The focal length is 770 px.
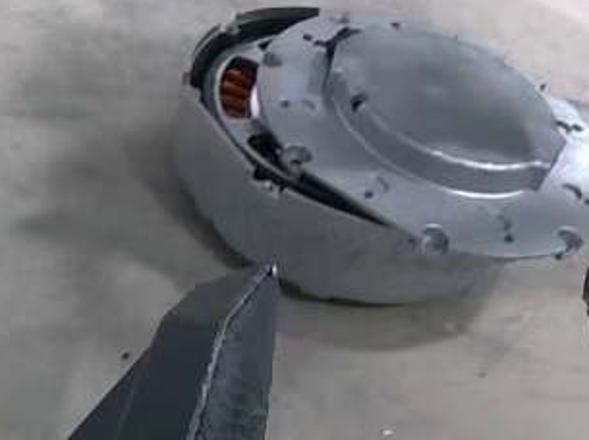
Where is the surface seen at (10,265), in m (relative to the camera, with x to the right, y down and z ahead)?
(-0.055, 0.009, 0.154)

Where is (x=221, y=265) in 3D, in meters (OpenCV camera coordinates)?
(-0.016, 0.010, 0.169)

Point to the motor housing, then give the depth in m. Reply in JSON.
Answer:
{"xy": [306, 215], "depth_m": 0.150}

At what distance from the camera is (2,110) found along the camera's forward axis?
18.8 cm

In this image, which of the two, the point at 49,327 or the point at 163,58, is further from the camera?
the point at 163,58

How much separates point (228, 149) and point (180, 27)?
0.094m

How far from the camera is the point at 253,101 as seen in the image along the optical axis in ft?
0.558

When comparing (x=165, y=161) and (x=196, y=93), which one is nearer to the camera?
(x=196, y=93)

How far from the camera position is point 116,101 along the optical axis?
0.202m

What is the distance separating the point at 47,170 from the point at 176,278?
4.1cm

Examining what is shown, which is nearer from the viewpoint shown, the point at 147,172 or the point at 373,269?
the point at 373,269

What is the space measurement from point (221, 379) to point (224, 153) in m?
0.087

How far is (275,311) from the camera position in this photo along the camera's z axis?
0.391ft

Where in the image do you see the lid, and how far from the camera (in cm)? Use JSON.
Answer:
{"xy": [435, 139], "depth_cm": 15.9}

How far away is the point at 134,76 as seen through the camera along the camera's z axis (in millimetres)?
212

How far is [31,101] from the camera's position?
0.194m

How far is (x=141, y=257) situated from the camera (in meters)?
0.165

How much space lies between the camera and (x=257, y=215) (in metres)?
0.156
